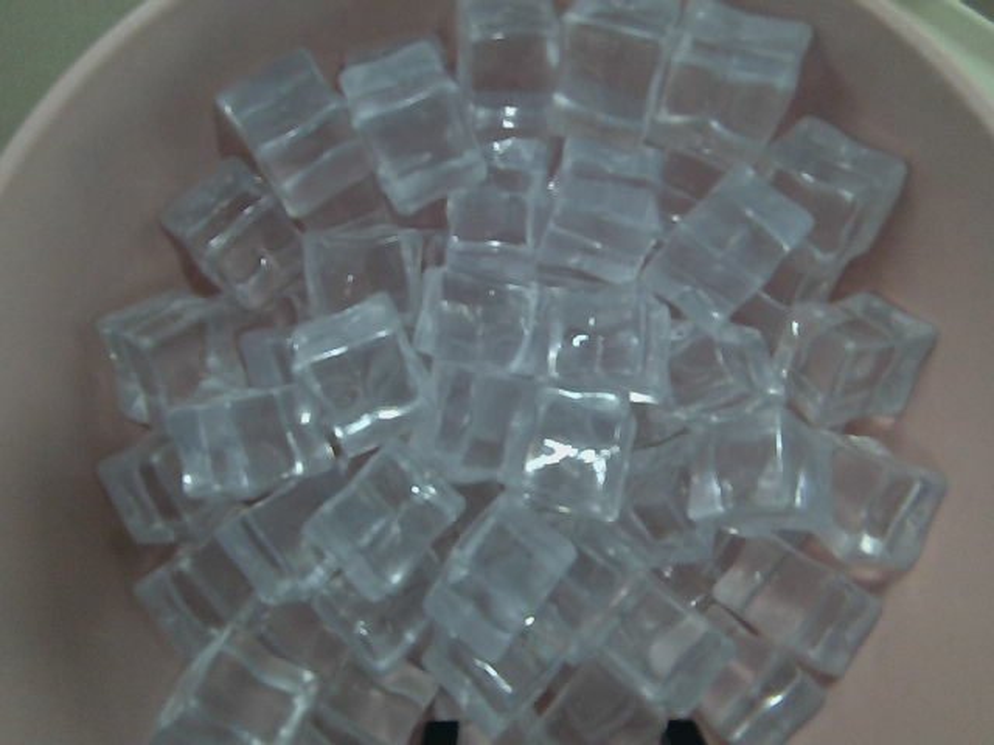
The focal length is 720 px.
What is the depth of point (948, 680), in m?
0.141
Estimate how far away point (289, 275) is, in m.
0.165
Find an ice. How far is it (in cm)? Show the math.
Location: (406, 101)
Edges: (383, 54), (444, 195)
Size in the image = √((444 - 383)² + (195 - 54)²) = 154 px
Physical size ≈ 3.4 cm
Depth = focal length · physical size / size in the image = 720 · 3.4 / 154 = 15.9 cm
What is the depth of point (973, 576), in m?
0.144
